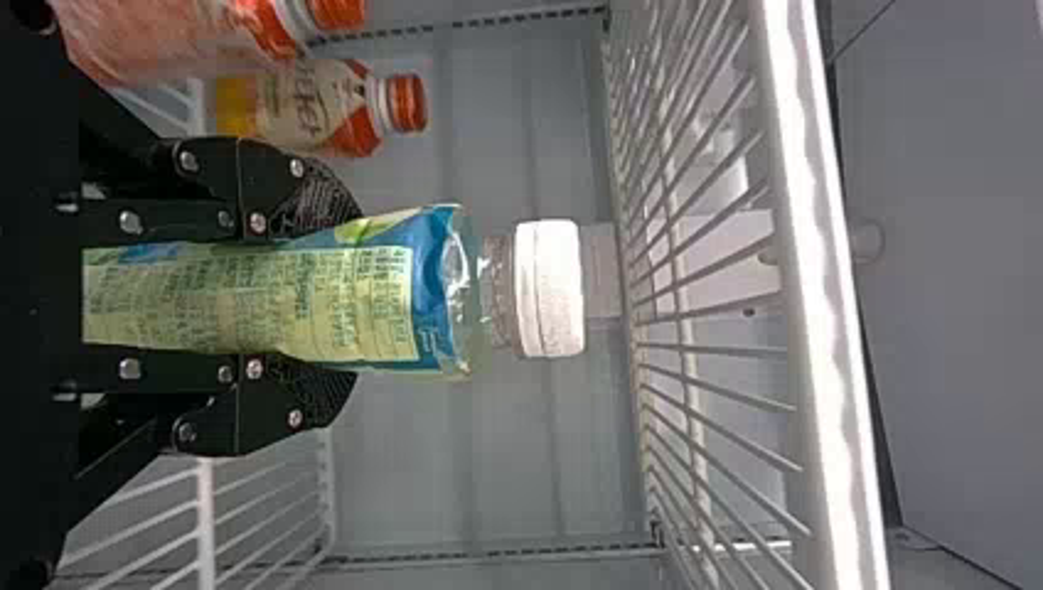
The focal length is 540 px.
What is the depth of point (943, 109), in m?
0.344
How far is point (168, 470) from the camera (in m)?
0.473
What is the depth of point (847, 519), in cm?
12.6
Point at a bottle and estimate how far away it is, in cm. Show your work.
Location: (316, 106)
Edge pixels: (215, 108), (426, 108)
Size in pixels = 426 - 215 = 211 px
Real size: about 13.1 cm
Distance = focal length * real size / size in pixels = 540 * 13.1 / 211 = 33.5 cm
